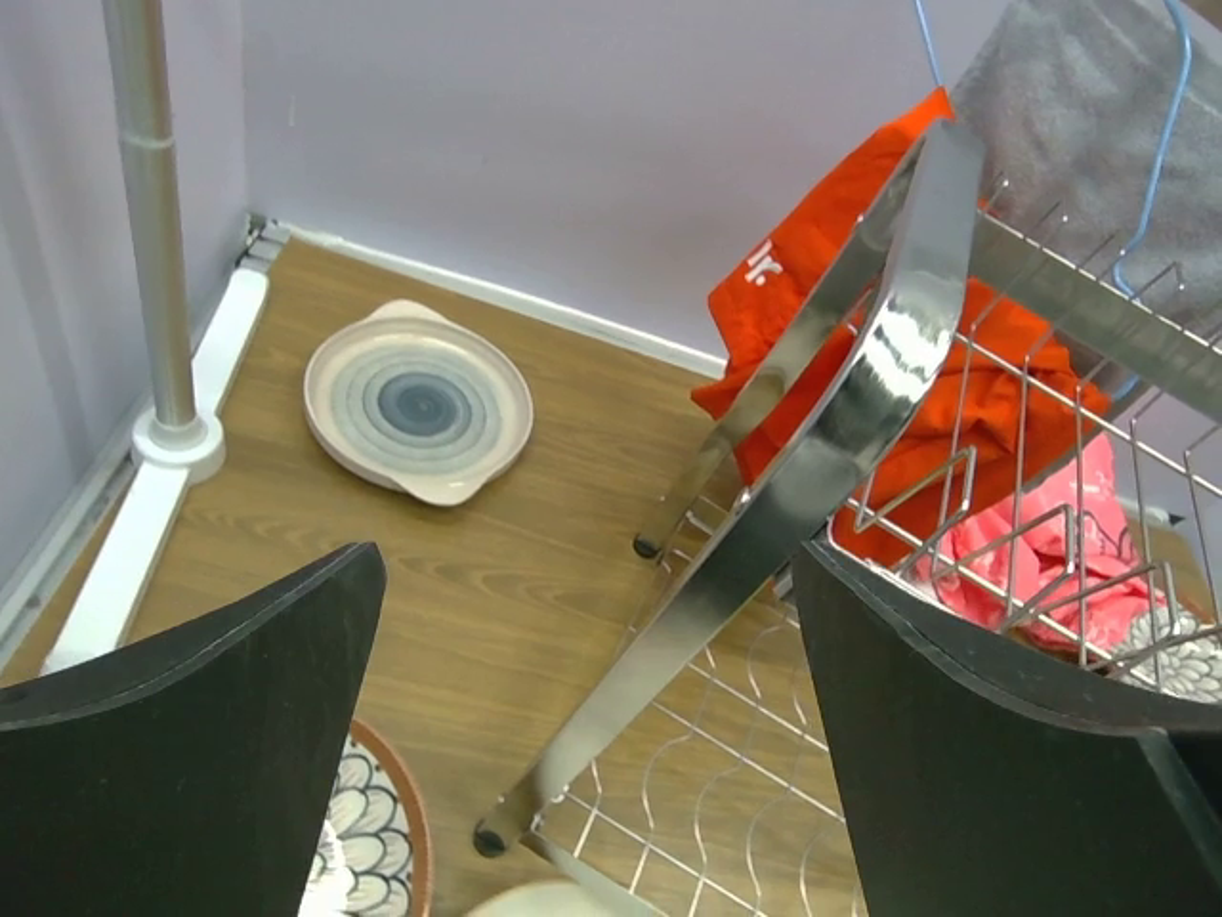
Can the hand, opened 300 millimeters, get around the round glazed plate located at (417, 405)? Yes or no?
yes
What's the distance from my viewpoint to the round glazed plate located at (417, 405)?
631 millimeters
